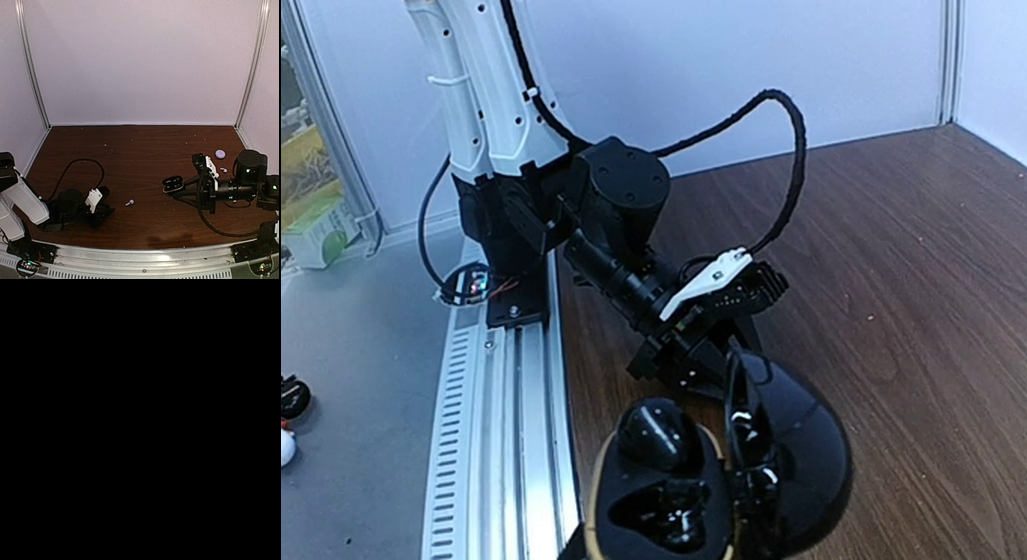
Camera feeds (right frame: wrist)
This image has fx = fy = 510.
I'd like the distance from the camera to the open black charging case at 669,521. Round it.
7 centimetres
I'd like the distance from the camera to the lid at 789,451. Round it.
8 centimetres
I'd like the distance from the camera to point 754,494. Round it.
8 centimetres
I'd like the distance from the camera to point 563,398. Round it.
43 centimetres
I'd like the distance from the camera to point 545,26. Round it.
62 centimetres
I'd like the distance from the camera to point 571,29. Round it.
63 centimetres
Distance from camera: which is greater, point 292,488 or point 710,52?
point 710,52
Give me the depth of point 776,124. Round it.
75 centimetres
